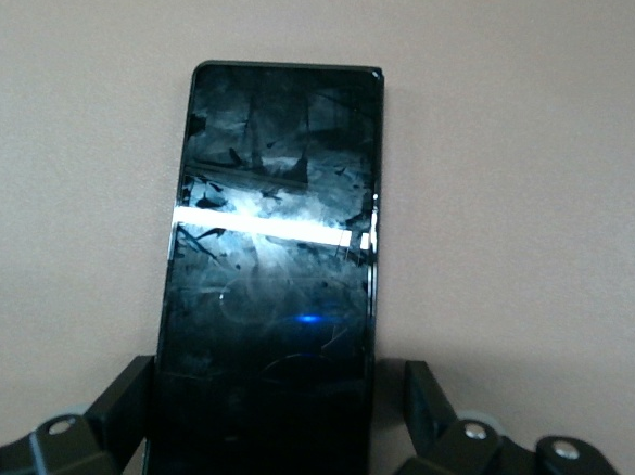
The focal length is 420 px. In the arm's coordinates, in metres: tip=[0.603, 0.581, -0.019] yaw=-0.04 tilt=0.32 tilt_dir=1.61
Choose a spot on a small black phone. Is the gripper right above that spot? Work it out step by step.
Small black phone: pixel (263, 377)
Spot straight below the gripper: (285, 369)
Error right in the picture: about -0.006 m
Error up in the picture: about 0.002 m
Picture right, in the arm's axes = (cos(yaw), sin(yaw)) = (cos(-0.04), sin(-0.04)) = (0.999, -0.040)
Picture up, in the arm's axes = (-sin(yaw), cos(yaw)) = (0.040, 0.999)
Move = error right * picture right + error up * picture up = -0.006 * (0.999, -0.040) + 0.002 * (0.040, 0.999) = (-0.006, 0.002) m
New position = tip + move = (0.603, 0.581) + (-0.006, 0.002) = (0.597, 0.583) m
Distance to move = sqrt((-0.006)^2 + 0.002^2) = 0.006 m
Lined up (within 0.02 m)? 0.006 < 0.02, so yes
